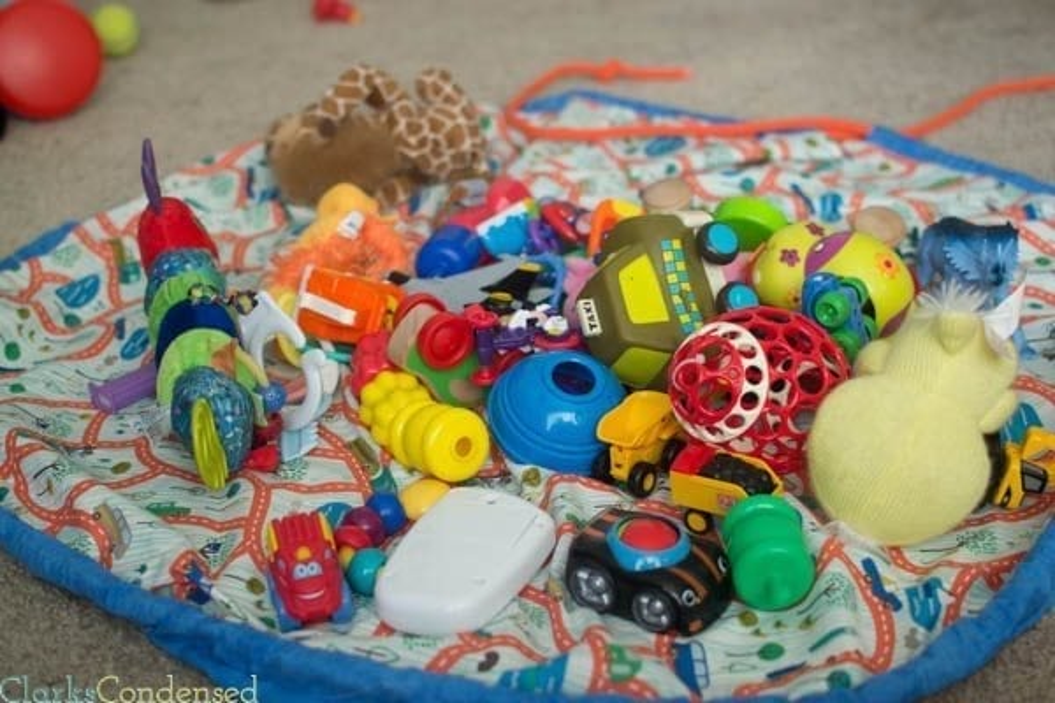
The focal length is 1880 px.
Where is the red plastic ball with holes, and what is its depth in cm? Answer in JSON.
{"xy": [755, 382], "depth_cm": 116.0}
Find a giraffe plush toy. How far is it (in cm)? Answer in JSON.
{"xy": [378, 137], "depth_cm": 155.3}
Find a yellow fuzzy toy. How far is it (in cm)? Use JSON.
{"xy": [915, 426], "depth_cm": 111.8}
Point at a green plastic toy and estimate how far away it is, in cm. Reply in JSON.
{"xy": [767, 552], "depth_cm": 108.5}
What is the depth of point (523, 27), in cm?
199.1
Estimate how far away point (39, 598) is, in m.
1.174
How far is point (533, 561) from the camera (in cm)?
113.2
